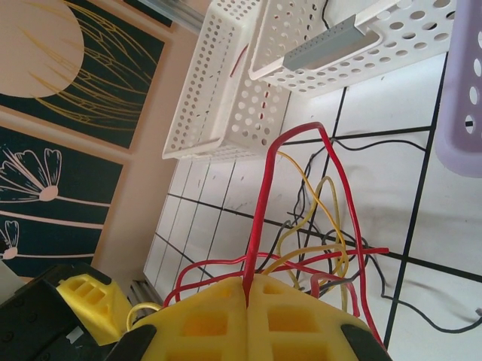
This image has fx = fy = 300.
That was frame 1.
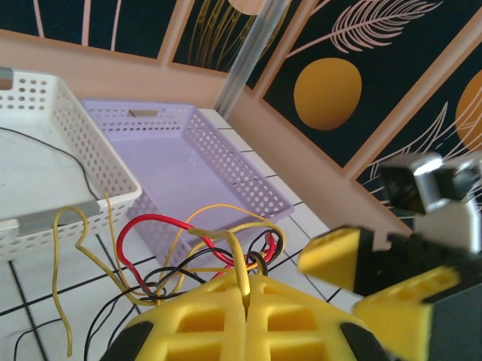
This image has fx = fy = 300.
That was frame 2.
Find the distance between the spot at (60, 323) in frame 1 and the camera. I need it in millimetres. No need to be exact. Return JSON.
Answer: {"answer_mm": 221}
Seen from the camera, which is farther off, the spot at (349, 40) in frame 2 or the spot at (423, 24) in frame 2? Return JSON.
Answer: {"answer": "spot at (349, 40) in frame 2"}
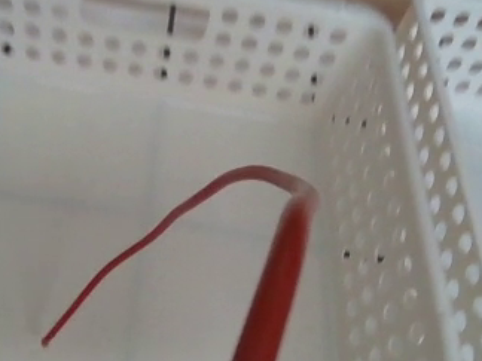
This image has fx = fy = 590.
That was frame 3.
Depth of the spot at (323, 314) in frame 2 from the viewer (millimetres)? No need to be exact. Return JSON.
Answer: {"answer_mm": 67}
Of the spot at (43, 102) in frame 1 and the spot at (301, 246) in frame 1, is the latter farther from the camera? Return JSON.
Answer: {"answer": false}
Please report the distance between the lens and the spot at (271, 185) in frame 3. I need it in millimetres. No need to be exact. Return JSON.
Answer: {"answer_mm": 341}
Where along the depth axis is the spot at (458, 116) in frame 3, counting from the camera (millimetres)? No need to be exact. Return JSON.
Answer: {"answer_mm": 413}
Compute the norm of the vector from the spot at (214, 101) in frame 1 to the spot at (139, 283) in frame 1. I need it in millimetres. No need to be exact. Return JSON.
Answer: {"answer_mm": 496}
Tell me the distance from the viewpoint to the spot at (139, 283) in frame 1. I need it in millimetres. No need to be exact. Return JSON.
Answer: {"answer_mm": 757}
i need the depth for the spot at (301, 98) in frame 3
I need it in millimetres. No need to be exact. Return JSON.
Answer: {"answer_mm": 360}
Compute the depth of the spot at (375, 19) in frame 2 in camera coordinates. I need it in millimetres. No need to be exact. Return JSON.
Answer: {"answer_mm": 648}
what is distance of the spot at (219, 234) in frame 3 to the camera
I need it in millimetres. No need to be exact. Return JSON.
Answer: {"answer_mm": 314}
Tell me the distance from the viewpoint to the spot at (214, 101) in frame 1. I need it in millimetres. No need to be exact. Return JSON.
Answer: {"answer_mm": 600}
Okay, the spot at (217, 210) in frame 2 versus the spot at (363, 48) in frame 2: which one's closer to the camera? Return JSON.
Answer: {"answer": "spot at (217, 210) in frame 2"}
